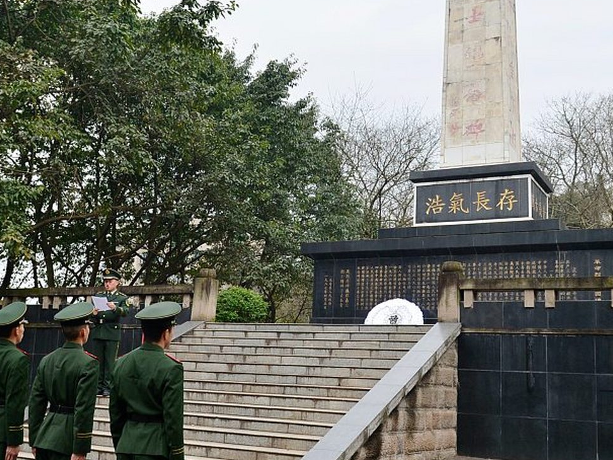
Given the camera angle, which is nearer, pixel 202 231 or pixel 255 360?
pixel 255 360

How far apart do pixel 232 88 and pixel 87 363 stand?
56.0 feet

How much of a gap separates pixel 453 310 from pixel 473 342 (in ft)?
1.64

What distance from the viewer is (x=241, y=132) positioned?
20050mm

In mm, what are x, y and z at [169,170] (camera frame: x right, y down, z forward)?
(-3437, -1499, 19276)

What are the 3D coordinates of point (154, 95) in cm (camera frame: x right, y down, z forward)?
(-341, -302, 1729)

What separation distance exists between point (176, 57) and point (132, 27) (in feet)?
4.46

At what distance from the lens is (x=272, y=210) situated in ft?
70.5

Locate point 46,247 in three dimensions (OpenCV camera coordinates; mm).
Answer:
(-6103, 414, 17895)

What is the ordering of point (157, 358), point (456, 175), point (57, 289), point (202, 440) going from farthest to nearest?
point (456, 175)
point (57, 289)
point (202, 440)
point (157, 358)

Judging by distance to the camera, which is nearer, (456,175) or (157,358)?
(157,358)

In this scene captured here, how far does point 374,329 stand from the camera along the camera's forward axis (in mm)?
11922

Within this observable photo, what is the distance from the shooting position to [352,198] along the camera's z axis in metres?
26.0

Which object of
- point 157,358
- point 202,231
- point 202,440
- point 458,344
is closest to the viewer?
point 157,358

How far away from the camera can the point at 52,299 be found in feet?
44.6

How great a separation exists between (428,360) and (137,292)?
5.38 metres

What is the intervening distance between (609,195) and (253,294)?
1910 cm

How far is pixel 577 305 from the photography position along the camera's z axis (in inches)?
402

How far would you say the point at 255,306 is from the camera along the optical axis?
14.8m

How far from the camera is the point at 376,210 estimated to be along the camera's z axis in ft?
97.0

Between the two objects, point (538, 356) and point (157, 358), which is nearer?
point (157, 358)

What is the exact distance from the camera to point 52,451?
4904mm

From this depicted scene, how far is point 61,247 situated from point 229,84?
6.77 meters
